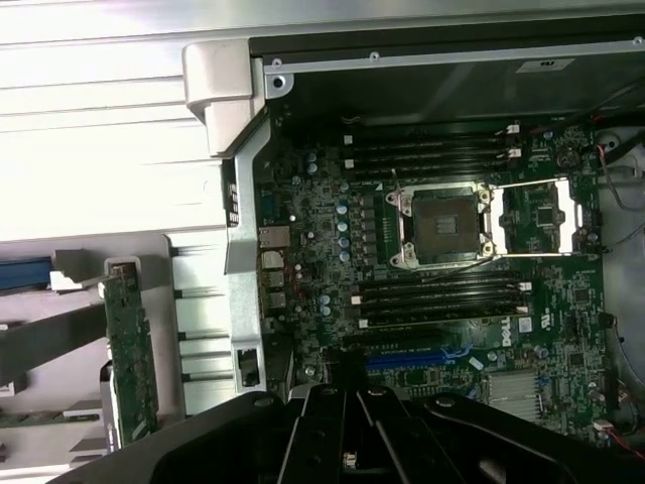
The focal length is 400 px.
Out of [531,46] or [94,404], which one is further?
[94,404]

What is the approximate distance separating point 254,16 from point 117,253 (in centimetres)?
25.3

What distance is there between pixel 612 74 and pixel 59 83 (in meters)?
0.45

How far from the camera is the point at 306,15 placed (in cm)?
36.0

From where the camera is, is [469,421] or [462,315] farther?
[462,315]

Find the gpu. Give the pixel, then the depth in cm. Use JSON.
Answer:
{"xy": [131, 353], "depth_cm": 31.5}

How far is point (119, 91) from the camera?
36.7 cm

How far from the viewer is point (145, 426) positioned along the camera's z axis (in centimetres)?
32.4

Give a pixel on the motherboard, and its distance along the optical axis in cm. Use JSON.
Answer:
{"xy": [333, 251], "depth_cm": 35.3}

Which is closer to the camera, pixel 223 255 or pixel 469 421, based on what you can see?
pixel 469 421

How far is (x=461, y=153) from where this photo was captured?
1.149 ft

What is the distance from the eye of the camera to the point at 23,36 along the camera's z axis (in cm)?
36.5

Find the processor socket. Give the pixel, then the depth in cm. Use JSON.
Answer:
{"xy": [443, 227], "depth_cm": 35.3}

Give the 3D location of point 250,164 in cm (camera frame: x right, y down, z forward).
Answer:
(-3.9, -4.5, 21.8)

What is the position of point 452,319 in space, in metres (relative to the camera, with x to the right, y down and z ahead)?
(0.114, 0.063, 0.345)

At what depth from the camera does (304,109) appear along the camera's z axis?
0.28 metres

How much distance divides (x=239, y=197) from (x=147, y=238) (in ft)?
0.62

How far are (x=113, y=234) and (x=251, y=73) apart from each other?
0.24 metres

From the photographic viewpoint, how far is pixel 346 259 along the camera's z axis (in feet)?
1.14

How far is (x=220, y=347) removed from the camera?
0.37 metres
